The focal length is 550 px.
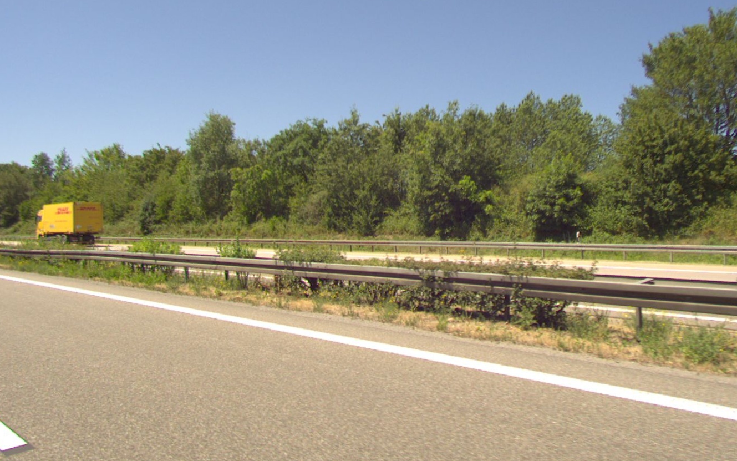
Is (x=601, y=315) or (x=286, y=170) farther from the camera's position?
(x=286, y=170)

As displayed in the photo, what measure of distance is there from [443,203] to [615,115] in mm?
12554

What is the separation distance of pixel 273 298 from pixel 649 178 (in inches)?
924

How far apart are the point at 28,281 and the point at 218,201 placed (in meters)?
43.0

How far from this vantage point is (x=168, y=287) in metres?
14.6

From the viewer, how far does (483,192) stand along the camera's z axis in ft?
114

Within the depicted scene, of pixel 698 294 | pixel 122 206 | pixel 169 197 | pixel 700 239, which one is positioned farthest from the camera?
pixel 122 206

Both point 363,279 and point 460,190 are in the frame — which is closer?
point 363,279

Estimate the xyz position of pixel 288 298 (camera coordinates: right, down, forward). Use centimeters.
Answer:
(-168, 140, 1185)

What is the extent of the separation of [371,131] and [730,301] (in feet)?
132

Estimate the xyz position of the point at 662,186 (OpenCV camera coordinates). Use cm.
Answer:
(1495, -219, 2747)

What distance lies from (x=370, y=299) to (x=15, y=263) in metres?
18.6

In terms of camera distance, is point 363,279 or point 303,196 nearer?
point 363,279

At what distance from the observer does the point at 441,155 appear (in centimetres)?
3701

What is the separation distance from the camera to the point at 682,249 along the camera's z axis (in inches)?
899

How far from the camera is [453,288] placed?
892 cm

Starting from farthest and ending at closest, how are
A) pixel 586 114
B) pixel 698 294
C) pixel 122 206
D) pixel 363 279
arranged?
pixel 122 206, pixel 586 114, pixel 363 279, pixel 698 294

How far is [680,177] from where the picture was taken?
1076 inches

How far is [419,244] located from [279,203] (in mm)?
21244

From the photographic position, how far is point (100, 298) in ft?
39.9

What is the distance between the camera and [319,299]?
37.6 ft

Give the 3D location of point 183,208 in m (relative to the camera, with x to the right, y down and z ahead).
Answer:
(-19.94, -2.33, 60.64)

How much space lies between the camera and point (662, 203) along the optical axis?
2771cm
